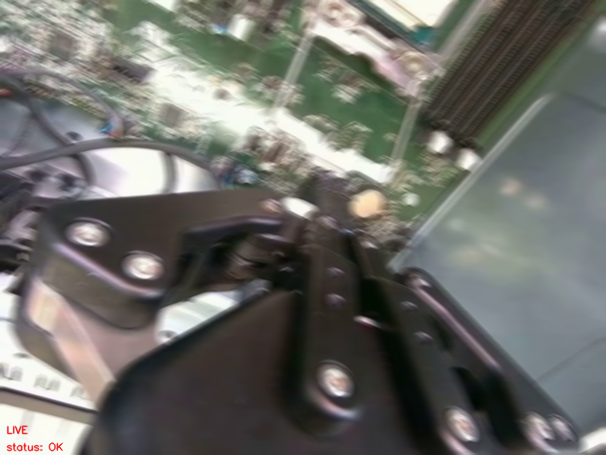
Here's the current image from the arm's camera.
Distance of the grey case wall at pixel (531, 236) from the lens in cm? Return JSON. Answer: {"answer_cm": 19.7}
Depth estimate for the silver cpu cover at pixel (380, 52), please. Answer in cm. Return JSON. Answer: {"answer_cm": 17.9}
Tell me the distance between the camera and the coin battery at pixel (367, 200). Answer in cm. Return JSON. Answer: {"answer_cm": 22.8}
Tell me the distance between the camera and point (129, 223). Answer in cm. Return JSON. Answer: {"answer_cm": 7.8}
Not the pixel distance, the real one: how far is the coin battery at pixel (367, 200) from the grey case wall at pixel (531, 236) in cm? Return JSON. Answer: {"answer_cm": 9.0}
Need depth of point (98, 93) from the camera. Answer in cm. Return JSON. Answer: {"answer_cm": 19.5}
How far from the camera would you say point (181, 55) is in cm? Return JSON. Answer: {"answer_cm": 18.6}
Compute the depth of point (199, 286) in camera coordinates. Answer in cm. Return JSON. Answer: {"answer_cm": 10.1}
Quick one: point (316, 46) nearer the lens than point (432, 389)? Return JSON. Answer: {"answer": false}
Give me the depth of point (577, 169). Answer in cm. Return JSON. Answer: {"answer_cm": 16.1}
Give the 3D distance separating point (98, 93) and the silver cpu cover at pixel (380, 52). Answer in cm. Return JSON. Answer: {"answer_cm": 14.5}
